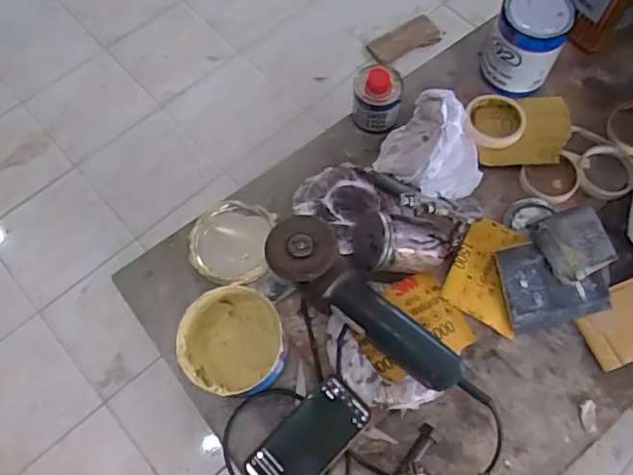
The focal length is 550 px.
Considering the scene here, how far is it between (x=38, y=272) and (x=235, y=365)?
93.0cm

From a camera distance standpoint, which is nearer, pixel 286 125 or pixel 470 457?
pixel 470 457

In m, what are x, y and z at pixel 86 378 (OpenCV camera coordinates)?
(-0.545, 0.333, 1.313)

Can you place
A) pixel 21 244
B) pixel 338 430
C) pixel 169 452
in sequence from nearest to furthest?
pixel 338 430
pixel 169 452
pixel 21 244

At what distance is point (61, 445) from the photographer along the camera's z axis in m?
1.271

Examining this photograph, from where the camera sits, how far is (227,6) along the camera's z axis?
5.845 ft

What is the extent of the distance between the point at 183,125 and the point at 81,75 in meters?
0.374

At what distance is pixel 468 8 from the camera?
1710 millimetres

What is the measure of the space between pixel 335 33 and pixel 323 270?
1202 millimetres

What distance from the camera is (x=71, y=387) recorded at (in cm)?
131.2

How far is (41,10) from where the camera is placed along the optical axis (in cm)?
174.2

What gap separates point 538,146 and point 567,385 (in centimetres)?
34.6

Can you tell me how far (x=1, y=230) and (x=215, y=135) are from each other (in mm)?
623

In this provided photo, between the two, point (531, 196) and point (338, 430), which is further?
point (531, 196)

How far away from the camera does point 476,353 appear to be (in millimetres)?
731

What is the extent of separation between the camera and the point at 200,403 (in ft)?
2.359

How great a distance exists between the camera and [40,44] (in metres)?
1.707

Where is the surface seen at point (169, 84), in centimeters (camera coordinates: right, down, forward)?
(-44.1, -46.1, 166.7)

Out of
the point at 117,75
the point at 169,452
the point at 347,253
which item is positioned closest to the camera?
the point at 347,253

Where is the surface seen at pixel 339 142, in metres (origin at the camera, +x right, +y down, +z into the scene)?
(0.035, -0.145, 0.847)

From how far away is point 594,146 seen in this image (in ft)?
2.683

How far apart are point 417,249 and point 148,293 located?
0.373 metres

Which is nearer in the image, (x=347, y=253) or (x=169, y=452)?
(x=347, y=253)
